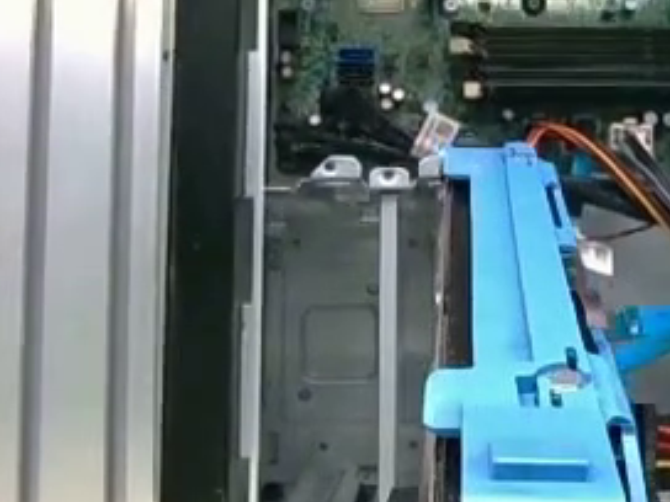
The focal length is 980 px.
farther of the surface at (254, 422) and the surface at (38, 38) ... surface at (38, 38)
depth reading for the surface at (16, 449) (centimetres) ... 48
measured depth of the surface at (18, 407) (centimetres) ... 48
